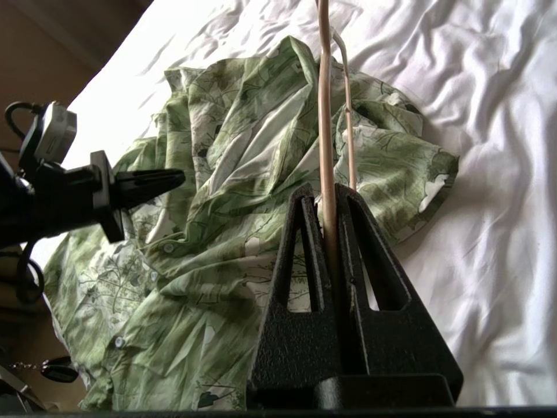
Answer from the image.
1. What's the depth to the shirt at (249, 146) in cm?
Approximately 52.5 centimeters.
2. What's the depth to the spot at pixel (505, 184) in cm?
Approximately 33.7 centimeters.
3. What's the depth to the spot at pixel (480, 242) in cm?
Approximately 33.0 centimeters.
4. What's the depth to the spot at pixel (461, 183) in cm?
Approximately 35.9 centimeters.
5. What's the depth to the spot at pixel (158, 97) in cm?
Approximately 72.2 centimeters.
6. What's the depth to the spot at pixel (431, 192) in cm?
Approximately 35.9 centimeters.
